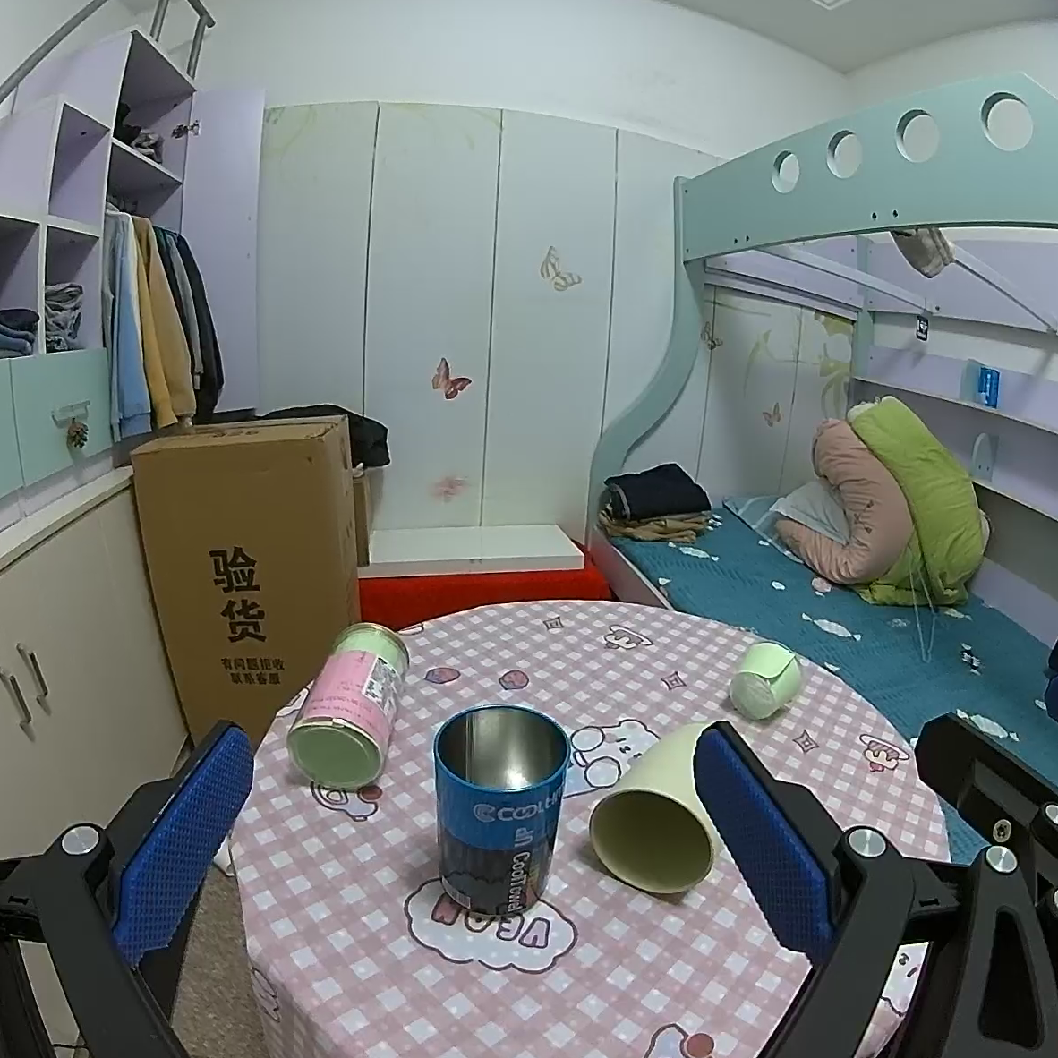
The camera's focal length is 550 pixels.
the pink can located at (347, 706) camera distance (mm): 362
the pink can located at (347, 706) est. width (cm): 6.7
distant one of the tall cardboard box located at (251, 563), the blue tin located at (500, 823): tall cardboard box
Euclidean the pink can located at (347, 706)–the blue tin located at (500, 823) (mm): 160
